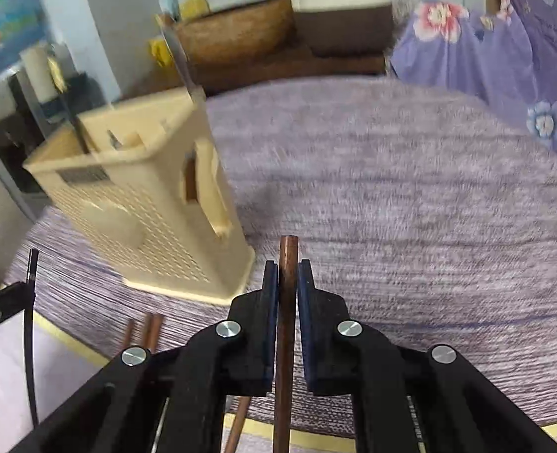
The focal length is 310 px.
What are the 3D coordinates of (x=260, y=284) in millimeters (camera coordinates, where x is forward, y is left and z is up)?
(256, 16, -49)

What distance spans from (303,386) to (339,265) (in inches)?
4.11

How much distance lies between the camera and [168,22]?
920 mm

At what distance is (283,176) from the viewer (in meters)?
0.343

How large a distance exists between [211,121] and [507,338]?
498 mm

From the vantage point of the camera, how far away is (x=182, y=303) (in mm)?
255

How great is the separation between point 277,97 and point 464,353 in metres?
0.469

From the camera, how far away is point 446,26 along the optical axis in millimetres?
485

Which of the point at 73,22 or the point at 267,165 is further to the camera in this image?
the point at 73,22

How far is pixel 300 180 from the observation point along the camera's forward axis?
334 mm

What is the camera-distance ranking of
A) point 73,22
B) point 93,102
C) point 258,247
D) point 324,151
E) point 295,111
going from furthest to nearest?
point 93,102
point 73,22
point 295,111
point 324,151
point 258,247

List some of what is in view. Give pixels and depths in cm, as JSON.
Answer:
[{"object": "utensil basket", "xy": [147, 210], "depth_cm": 16.6}, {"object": "brown chopstick", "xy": [287, 259], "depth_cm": 13.0}]

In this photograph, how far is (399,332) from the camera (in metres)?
0.198

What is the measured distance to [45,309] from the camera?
0.902ft

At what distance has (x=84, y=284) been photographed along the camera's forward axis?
0.291 metres

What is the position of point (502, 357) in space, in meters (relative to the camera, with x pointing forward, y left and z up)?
(0.157, -0.154, -0.098)

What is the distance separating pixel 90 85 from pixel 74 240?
2.496 feet

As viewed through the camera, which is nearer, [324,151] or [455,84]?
[324,151]
